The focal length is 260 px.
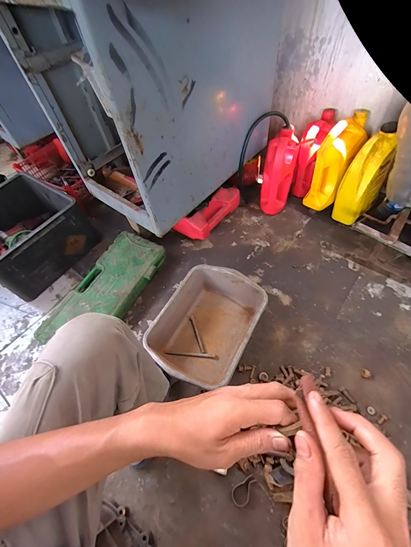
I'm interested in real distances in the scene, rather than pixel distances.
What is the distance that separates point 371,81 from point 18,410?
1217 millimetres

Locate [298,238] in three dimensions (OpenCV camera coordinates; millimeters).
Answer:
(372, -140, 1016)

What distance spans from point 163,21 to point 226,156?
441mm

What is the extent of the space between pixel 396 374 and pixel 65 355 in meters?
0.826

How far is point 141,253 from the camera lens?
0.952 m

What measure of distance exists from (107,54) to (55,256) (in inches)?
28.10

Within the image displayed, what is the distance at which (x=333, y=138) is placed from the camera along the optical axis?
863 millimetres

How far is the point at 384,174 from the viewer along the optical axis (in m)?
0.900

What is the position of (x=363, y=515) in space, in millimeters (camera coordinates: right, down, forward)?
(98, 150, 158)

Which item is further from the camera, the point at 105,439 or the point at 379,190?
the point at 379,190

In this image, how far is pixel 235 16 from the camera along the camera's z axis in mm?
634

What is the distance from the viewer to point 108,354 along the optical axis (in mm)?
343

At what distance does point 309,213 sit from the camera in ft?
3.520

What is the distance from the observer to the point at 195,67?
2.210 ft

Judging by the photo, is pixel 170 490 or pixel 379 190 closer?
pixel 170 490

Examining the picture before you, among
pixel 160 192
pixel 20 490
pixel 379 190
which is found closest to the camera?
pixel 20 490

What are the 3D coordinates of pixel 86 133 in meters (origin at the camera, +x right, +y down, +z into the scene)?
(-0.433, -0.512, 0.929)

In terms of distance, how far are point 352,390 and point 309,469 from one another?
25.19 inches

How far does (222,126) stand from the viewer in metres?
0.785

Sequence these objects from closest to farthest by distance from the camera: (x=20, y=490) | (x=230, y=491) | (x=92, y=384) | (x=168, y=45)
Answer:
(x=20, y=490), (x=92, y=384), (x=168, y=45), (x=230, y=491)

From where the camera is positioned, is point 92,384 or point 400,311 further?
point 400,311

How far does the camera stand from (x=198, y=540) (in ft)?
1.832
